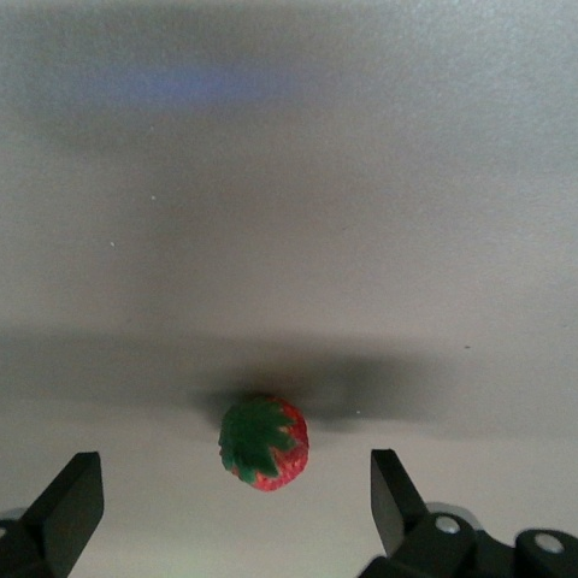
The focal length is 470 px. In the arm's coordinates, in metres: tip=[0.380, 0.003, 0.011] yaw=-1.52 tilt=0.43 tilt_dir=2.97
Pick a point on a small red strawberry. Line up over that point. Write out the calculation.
Small red strawberry: pixel (263, 436)
Going straight down, the gripper lands at: (237, 460)
Error right in the image ≈ 0.009 m
Error up in the image ≈ 0.012 m
Image right, in the arm's axes = (cos(yaw), sin(yaw)) = (cos(-1.52), sin(-1.52)) = (0.051, -0.999)
Image up, in the arm's axes = (-sin(yaw), cos(yaw)) = (0.999, 0.051)
Move = error right · image right + error up · image up = 0.009 · (0.051, -0.999) + 0.012 · (0.999, 0.051) = (0.012, -0.008) m
Target = tip + move = (0.380, 0.003) + (0.012, -0.008) = (0.392, -0.005) m
Length of the move = √(0.012² + (-0.008)²) = 0.014 m
Lined up already (within 0.02 m)? 0.014 < 0.02, so yes
